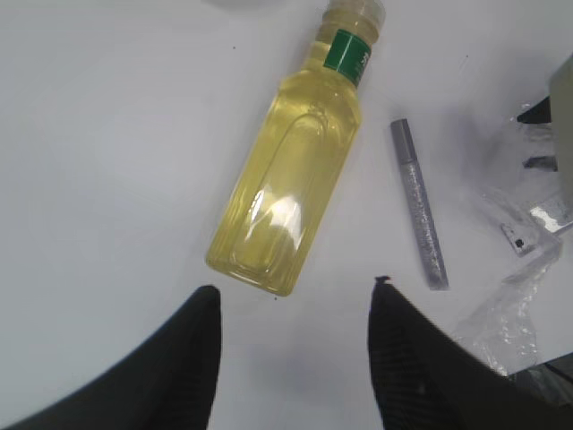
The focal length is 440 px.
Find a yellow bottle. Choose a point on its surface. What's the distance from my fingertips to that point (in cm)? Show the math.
Where the fingertips would meet: pixel (295, 317), depth: about 12.0 cm
Yellow bottle: pixel (286, 179), depth: about 27.4 cm
Forward = object depth - fingertip depth = 27.4 - 12.0 = 15.4 cm
Right of the fingertips: about -0.2 cm
Down from the fingertips: about -4.5 cm
Straight-line distance = sqrt(forward^2 + right^2 + down^2) = sqrt(15.4^2 + (-0.2)^2 + (-4.5)^2) = 16.0 cm
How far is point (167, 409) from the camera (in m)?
0.073
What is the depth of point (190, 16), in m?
0.327
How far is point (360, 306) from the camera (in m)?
0.327
